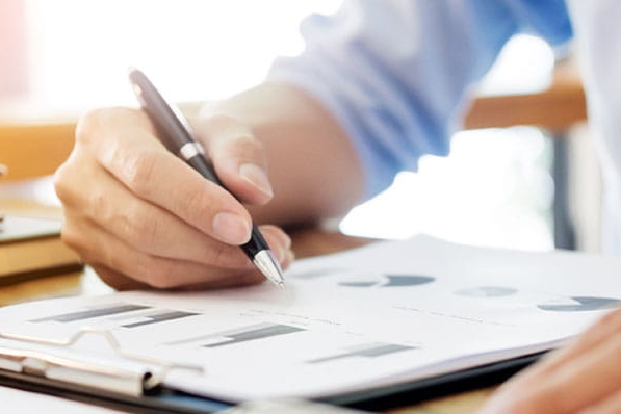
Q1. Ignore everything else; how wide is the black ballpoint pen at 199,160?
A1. 0.009 m

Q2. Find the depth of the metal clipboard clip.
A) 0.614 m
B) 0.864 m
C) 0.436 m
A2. A) 0.614 m

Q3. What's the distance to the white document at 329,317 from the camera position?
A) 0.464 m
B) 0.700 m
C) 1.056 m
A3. B) 0.700 m

